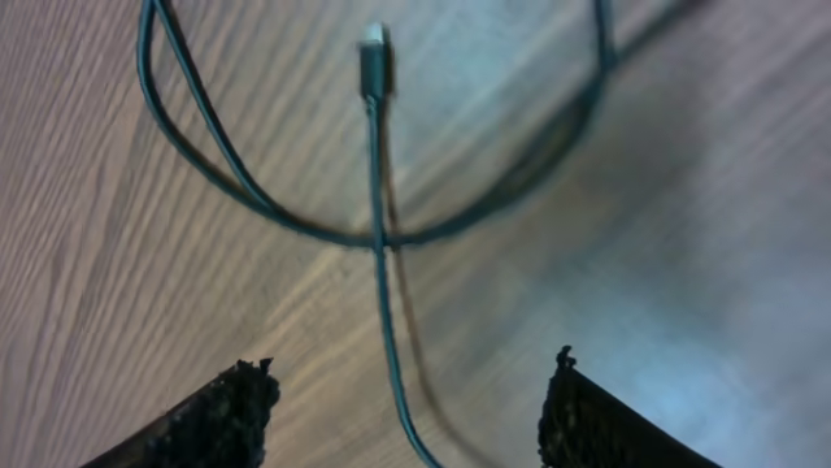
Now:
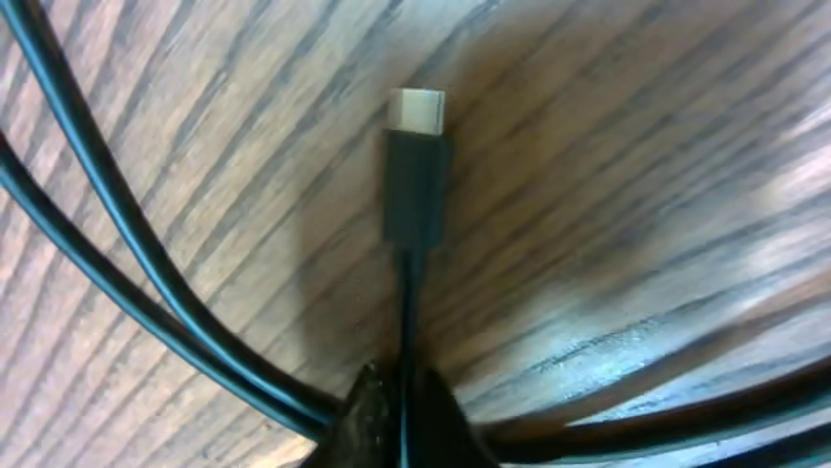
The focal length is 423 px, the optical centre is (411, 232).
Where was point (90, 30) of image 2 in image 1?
[208, 54]
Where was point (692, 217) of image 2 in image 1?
[475, 93]
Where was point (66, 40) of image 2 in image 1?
[198, 60]
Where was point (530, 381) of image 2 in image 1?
[426, 196]
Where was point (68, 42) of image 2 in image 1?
[198, 61]
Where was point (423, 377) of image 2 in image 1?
on the gripper
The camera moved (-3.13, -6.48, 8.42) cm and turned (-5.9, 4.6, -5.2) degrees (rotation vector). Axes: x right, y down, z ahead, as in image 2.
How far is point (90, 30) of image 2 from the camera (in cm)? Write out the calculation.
Match in image 1: (208, 54)
Lens distortion: small
With the camera's turn undone = (208, 54) rotated by (5.9, -4.6, 5.2) degrees = (173, -31)
Shift in x = 173 − 90 = 83 px
Pixels from centre = 173 − 411 = -238 px
Depth = (focal length × move right − pixels from centre × move ahead) / shift = (423 × (-3.13) − (-238) × 8.42) / 83 = (-1323.99 − (-2003.96)) / 83 = 679.97 / 83 = 8.2 cm
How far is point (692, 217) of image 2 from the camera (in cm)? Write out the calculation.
Match in image 1: (475, 93)
Lens distortion: small
With the camera's turn undone = (475, 93) rotated by (5.9, -4.6, 5.2) degrees = (457, 50)
Shift in x = 457 − 692 = -235 px
Pixels from centre = 457 − 411 = 46 px
Depth = (focal length × move right − pixels from centre × move ahead) / shift = (423 × (-3.13) − 46 × 8.42) / (-235) = (-1323.99 − 387.32) / (-235) = -1711.31 / (-235) = 7.3 cm
